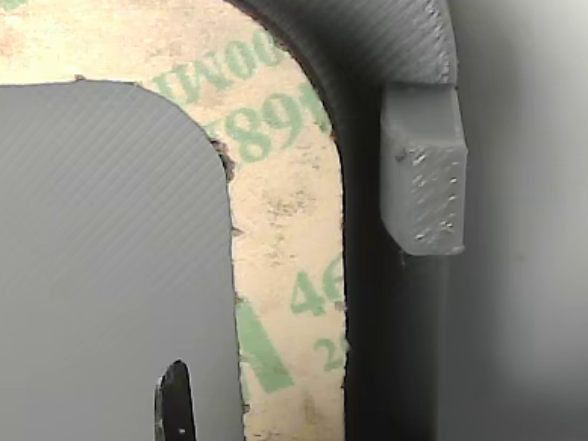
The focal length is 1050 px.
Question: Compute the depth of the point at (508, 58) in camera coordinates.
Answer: About 0.170 meters.

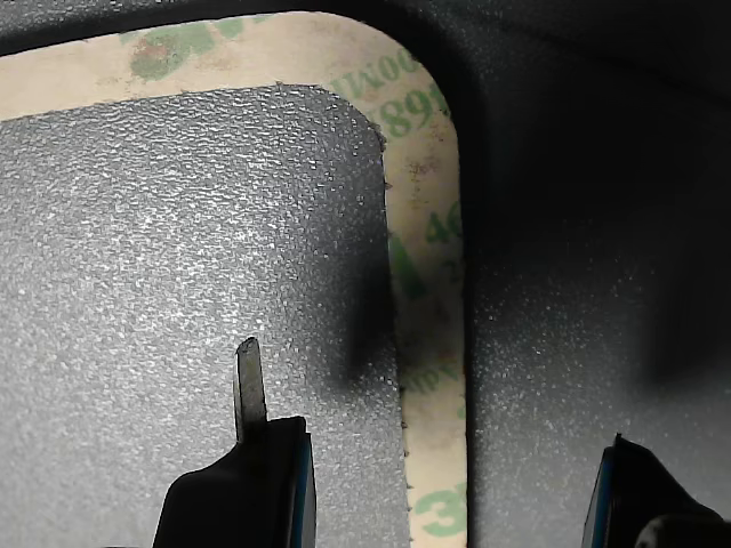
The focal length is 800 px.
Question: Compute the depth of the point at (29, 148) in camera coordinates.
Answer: About 0.119 meters.

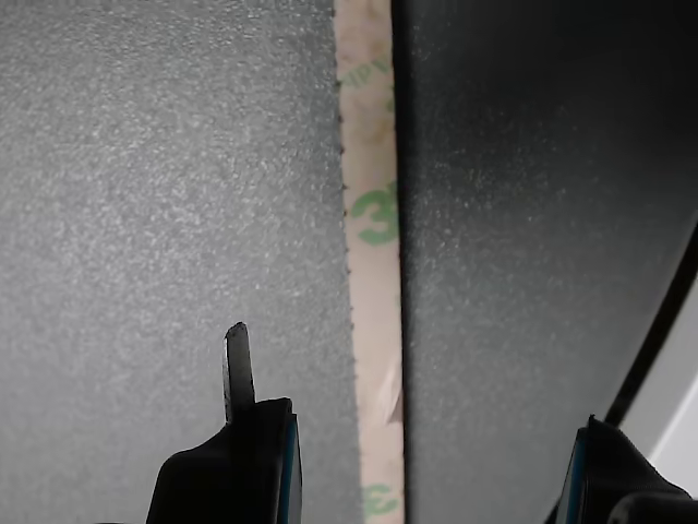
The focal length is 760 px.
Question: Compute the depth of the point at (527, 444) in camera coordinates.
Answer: About 0.193 meters.

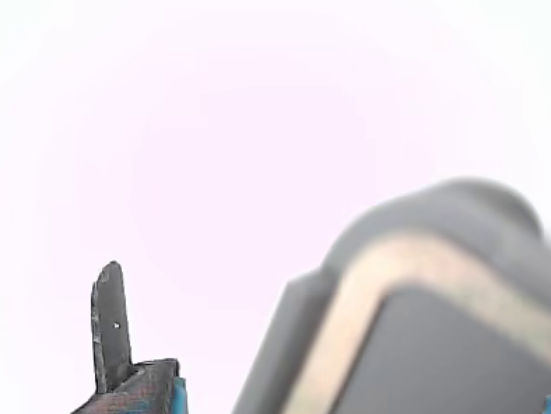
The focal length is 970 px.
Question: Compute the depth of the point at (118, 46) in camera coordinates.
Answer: About 0.339 meters.

